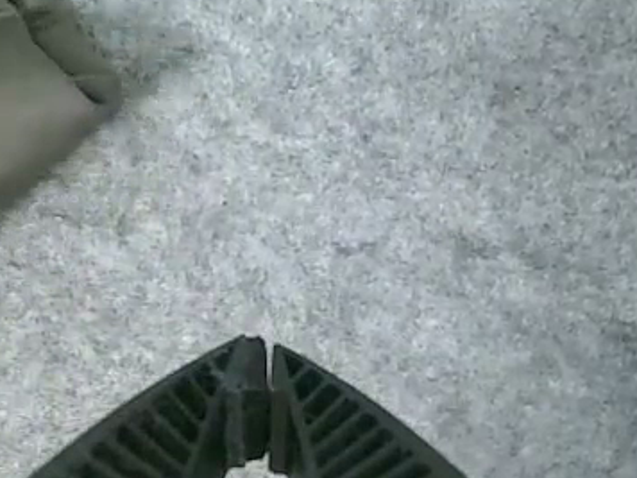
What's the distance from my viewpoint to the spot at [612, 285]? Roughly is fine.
21 cm.
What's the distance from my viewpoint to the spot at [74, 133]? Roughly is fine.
20 cm.
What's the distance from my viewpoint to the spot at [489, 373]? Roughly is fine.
22 cm.
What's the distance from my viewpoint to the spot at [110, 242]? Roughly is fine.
21 cm.
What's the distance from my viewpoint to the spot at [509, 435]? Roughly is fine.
23 cm.
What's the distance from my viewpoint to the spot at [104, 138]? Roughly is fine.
20 cm.
